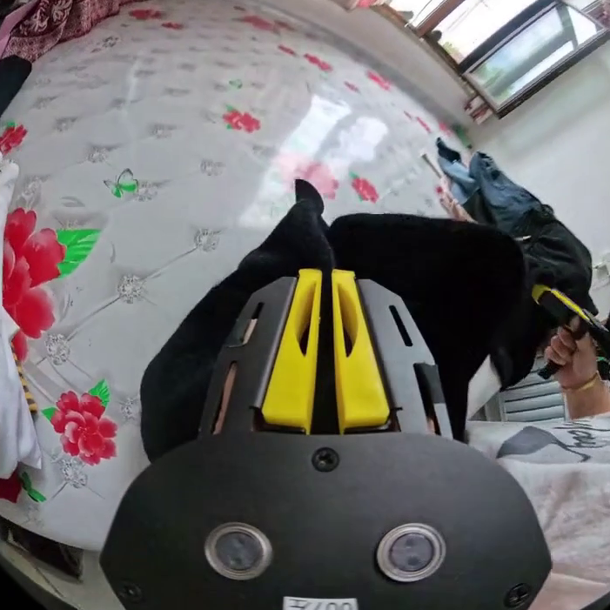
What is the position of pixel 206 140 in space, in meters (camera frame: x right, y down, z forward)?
(-0.171, -0.263, 0.329)

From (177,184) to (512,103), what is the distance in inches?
81.32

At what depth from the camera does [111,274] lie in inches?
8.89

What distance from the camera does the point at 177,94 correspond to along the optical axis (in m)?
0.322

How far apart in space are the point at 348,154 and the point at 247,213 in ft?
1.109

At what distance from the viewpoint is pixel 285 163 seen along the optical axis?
396 millimetres

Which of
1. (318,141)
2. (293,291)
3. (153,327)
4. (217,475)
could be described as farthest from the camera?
(318,141)

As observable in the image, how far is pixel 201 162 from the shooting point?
316mm

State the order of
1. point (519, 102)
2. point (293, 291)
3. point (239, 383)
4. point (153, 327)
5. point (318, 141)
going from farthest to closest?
point (519, 102) > point (318, 141) > point (153, 327) > point (293, 291) > point (239, 383)

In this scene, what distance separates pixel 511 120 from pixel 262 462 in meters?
2.308

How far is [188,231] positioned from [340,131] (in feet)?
1.607

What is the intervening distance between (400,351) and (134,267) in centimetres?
28.5

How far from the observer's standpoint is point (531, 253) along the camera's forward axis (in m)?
0.544

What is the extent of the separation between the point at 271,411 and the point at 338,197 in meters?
0.440

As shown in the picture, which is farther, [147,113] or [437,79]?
[437,79]

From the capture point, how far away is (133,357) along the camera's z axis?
0.723ft

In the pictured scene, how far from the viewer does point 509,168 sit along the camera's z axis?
1.212 meters

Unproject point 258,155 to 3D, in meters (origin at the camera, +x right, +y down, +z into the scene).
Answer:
(-0.088, -0.257, 0.371)

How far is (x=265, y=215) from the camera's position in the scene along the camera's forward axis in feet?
1.131

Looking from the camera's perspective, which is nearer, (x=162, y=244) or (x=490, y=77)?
(x=162, y=244)

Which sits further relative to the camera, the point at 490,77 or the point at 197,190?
the point at 490,77

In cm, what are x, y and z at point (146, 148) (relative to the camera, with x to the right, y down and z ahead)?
(-24.6, -22.1, 27.5)

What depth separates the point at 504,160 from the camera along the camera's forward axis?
4.035 feet
